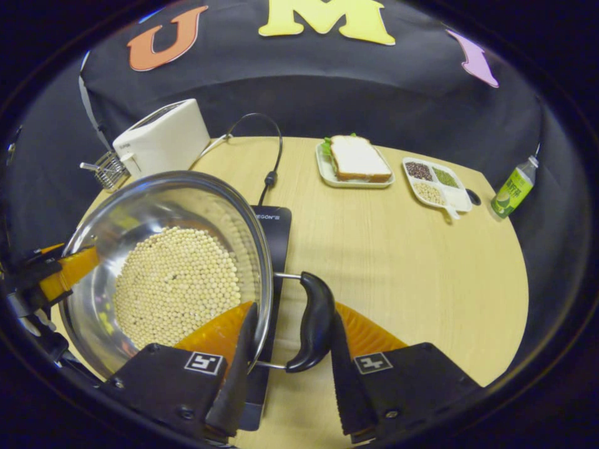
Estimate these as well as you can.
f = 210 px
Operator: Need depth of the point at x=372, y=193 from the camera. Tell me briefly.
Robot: 36.5 centimetres from the camera.
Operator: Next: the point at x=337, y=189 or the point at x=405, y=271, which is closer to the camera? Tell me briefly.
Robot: It looks like the point at x=405, y=271 is nearer.
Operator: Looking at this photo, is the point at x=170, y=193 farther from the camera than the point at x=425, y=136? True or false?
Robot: False
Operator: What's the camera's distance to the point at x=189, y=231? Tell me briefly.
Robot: Maybe 22.4 centimetres.
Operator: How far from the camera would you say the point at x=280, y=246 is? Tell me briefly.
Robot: That's 23.2 centimetres.
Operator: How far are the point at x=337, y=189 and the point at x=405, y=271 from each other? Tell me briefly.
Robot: approx 20.7 centimetres
